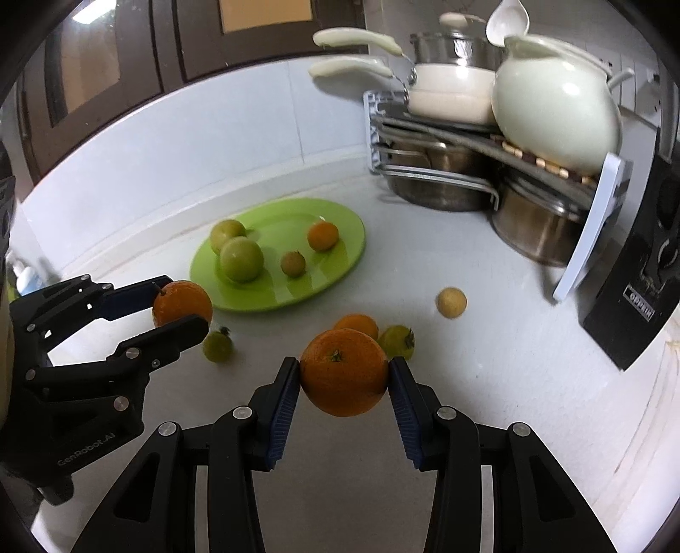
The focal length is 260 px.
Operator: ok so the spot at (442, 370) and the plate at (340, 212), which one is further away from the camera in this shot
Robot: The plate at (340, 212).
Operator: Which lies at the greater depth: the spot at (223, 178) or the spot at (315, 274)?
Robot: The spot at (223, 178).
Operator: Which of the two, the spot at (228, 318) or the spot at (501, 236), is further from the camera?
Robot: The spot at (501, 236).
Operator: From the camera's point of view, is the spot at (250, 300) or the spot at (466, 339) farther away?
Robot: The spot at (250, 300).
